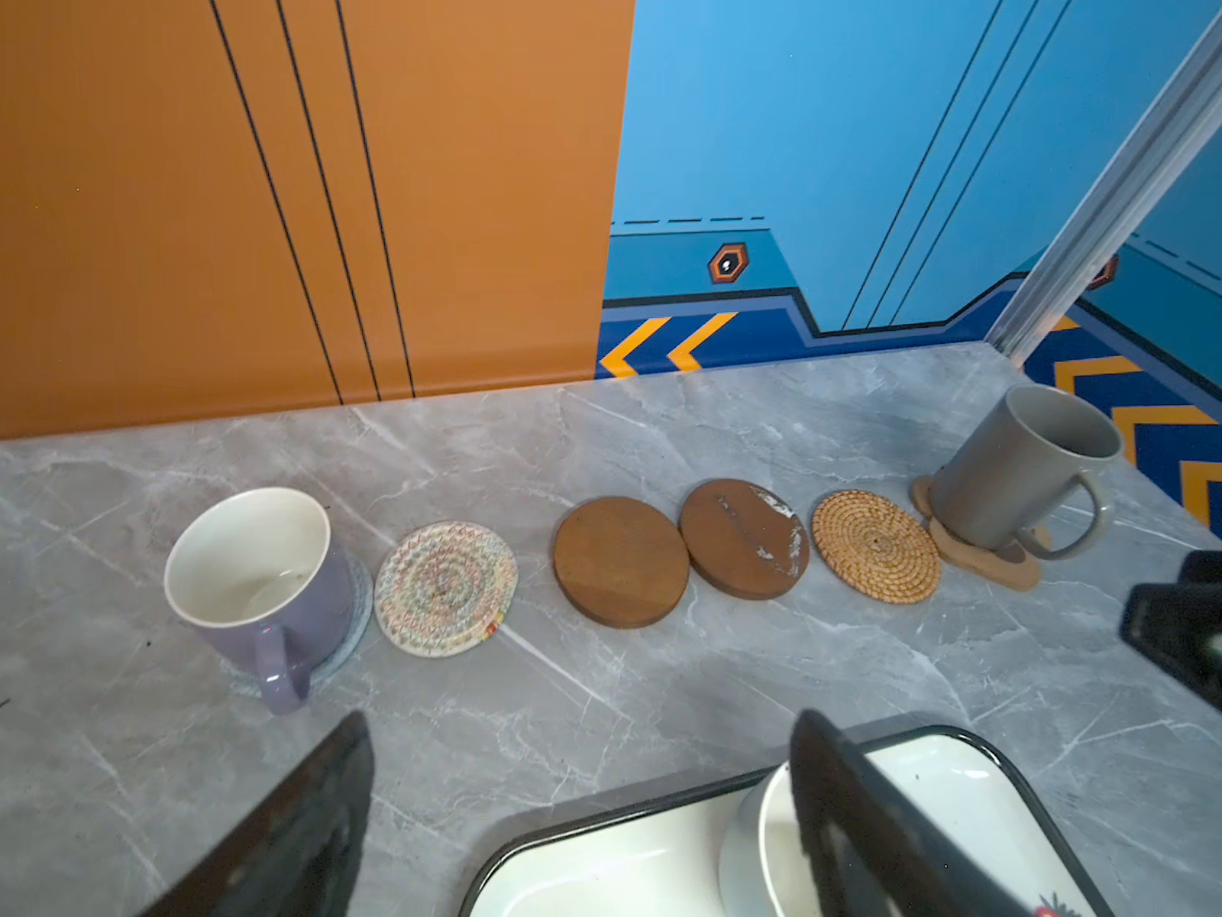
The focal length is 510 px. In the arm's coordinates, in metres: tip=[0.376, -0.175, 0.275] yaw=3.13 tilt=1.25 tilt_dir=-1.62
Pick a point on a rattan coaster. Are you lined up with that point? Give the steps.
Rattan coaster: pixel (874, 545)
Going straight down, the gripper lands at: (529, 915)
Gap right in the image: about 0.285 m
Gap up in the image: about 0.227 m
Image right, in the arm's axes = (cos(yaw), sin(yaw)) = (cos(3.13), sin(3.13)) = (-1.000, 0.012)
Image up, in the arm's axes = (-sin(yaw), cos(yaw)) = (-0.012, -1.000)
Move = gap right * image right + gap up * image up = 0.285 * (-1.000, 0.012) + 0.227 * (-0.012, -1.000) = (-0.288, -0.224) m
Goal = tip + move = (0.376, -0.175) + (-0.288, -0.224) = (0.088, -0.399) m
Distance to move = sqrt((-0.288)^2 + (-0.224)^2) = 0.365 m
Lined up (within 0.02 m)? 0.365 >= 0.02, so no
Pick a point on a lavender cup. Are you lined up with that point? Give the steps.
Lavender cup: pixel (259, 571)
Going straight down, the gripper lands at: (529, 915)
Gap right in the image: about -0.197 m
Gap up in the image: about 0.167 m
Image right, in the arm's axes = (cos(yaw), sin(yaw)) = (cos(3.13), sin(3.13)) = (-1.000, 0.012)
Image up, in the arm's axes = (-sin(yaw), cos(yaw)) = (-0.012, -1.000)
Move = gap right * image right + gap up * image up = -0.197 * (-1.000, 0.012) + 0.167 * (-0.012, -1.000) = (0.195, -0.169) m
Goal = tip + move = (0.376, -0.175) + (0.195, -0.169) = (0.571, -0.344) m
Distance to move = sqrt(0.195^2 + (-0.169)^2) = 0.258 m
Lined up (within 0.02 m)? 0.258 >= 0.02, so no
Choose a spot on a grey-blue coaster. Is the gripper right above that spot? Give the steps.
Grey-blue coaster: pixel (360, 584)
Going straight down, the gripper lands at: (529, 915)
Gap right in the image: about -0.137 m
Gap up in the image: about 0.177 m
Image right, in the arm's axes = (cos(yaw), sin(yaw)) = (cos(3.13), sin(3.13)) = (-1.000, 0.012)
Image up, in the arm's axes = (-sin(yaw), cos(yaw)) = (-0.012, -1.000)
Move = gap right * image right + gap up * image up = -0.137 * (-1.000, 0.012) + 0.177 * (-0.012, -1.000) = (0.135, -0.179) m
Goal = tip + move = (0.376, -0.175) + (0.135, -0.179) = (0.511, -0.354) m
Distance to move = sqrt(0.135^2 + (-0.179)^2) = 0.224 m
Lined up (within 0.02 m)? 0.224 >= 0.02, so no
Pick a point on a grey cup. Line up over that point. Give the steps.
Grey cup: pixel (1042, 444)
Going straight down, the gripper lands at: (529, 915)
Gap right in the image: about 0.358 m
Gap up in the image: about 0.235 m
Image right, in the arm's axes = (cos(yaw), sin(yaw)) = (cos(3.13), sin(3.13)) = (-1.000, 0.012)
Image up, in the arm's axes = (-sin(yaw), cos(yaw)) = (-0.012, -1.000)
Move = gap right * image right + gap up * image up = 0.358 * (-1.000, 0.012) + 0.235 * (-0.012, -1.000) = (-0.361, -0.231) m
Goal = tip + move = (0.376, -0.175) + (-0.361, -0.231) = (0.015, -0.406) m
Distance to move = sqrt((-0.361)^2 + (-0.231)^2) = 0.429 m
Already lined up (within 0.02 m)? 0.429 >= 0.02, so no
